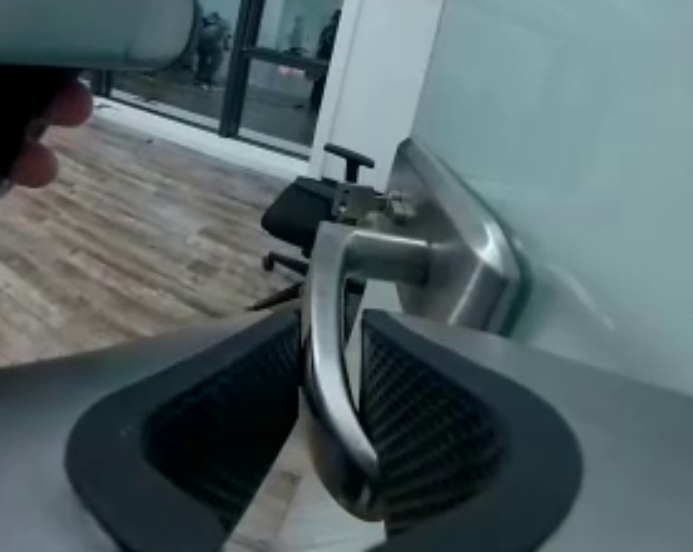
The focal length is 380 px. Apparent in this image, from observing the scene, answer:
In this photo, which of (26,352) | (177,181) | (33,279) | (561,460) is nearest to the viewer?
(561,460)

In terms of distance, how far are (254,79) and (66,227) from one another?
6.003ft

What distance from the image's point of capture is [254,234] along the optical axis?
1872mm

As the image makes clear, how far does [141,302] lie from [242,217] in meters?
0.83

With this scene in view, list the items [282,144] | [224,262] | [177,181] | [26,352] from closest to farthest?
[26,352] < [224,262] < [177,181] < [282,144]

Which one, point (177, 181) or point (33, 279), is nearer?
point (33, 279)

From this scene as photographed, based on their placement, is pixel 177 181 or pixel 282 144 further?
pixel 282 144

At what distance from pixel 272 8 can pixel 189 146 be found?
48.79 inches

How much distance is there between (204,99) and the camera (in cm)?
272.6

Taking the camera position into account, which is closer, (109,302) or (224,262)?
(109,302)

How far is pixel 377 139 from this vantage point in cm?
230.2

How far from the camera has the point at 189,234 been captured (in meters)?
1.72

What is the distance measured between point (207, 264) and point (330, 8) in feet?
6.36

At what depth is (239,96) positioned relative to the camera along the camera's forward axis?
8.604ft

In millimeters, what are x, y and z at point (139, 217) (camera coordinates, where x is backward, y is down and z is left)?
(-1697, -232, 998)

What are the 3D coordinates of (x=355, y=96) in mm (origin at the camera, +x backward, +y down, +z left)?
(-2201, -1121, -59)

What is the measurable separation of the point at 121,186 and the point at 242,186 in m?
0.73

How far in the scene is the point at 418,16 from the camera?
189.4 centimetres

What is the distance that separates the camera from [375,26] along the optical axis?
1.97 meters

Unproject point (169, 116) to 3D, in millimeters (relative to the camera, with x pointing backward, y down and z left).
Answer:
(-2821, -1263, 1528)

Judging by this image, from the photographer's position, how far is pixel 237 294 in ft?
4.87

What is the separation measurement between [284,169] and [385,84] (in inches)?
37.66

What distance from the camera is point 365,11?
193.2cm
